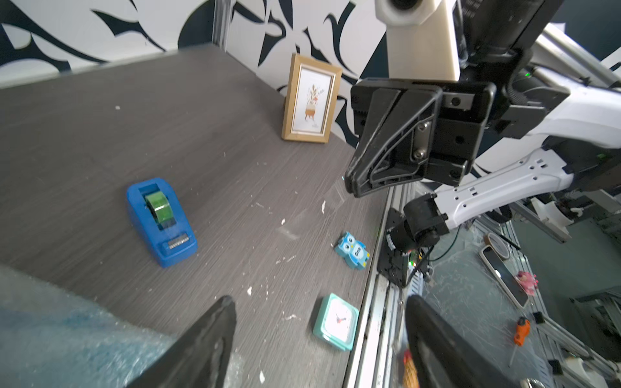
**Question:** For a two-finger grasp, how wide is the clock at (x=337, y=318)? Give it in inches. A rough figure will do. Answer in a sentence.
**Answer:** The clock at (x=337, y=318) measures 3 inches across.

